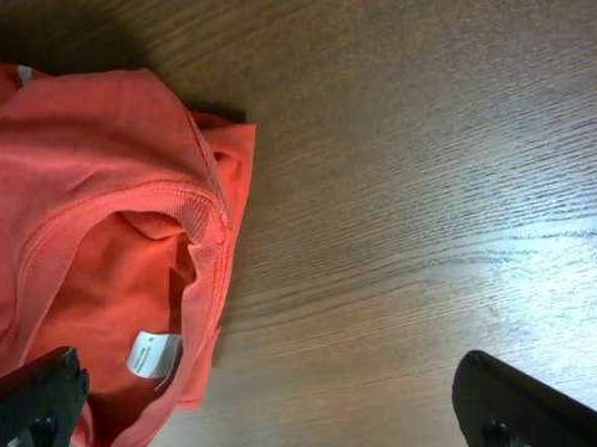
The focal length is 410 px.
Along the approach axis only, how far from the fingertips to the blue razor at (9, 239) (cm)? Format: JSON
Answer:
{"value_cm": null}
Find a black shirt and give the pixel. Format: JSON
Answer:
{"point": null}
Where in the image can you see the shirt? Format: JSON
Answer:
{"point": [61, 224]}
